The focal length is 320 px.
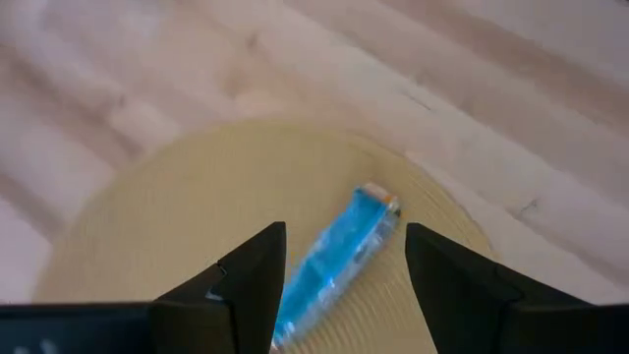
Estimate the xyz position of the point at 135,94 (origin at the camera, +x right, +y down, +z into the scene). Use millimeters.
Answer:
(-151, -71, 262)

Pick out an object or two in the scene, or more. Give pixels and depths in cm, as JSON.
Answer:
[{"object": "bar", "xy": [339, 260], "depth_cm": 20.3}]

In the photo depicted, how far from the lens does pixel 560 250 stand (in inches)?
8.26

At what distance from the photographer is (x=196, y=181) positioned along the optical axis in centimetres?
24.2

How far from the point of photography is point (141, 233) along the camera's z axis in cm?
23.9

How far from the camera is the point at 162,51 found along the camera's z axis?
26.7 cm

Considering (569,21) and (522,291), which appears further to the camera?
(569,21)

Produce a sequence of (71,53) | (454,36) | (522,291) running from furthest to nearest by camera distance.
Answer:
(71,53) > (454,36) > (522,291)

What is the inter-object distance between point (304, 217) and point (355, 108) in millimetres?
91

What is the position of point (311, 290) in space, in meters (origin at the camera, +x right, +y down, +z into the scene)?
(-0.004, 0.069, 0.200)

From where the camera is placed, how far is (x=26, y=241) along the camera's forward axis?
0.813 ft

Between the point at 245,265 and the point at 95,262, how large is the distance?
0.748ft

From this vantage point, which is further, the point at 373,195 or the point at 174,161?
the point at 174,161

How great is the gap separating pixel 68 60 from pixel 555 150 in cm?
39.8

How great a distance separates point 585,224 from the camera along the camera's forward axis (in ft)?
0.693

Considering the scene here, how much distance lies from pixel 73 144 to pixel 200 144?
110 mm

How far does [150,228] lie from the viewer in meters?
0.239

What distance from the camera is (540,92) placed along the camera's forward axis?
0.230m
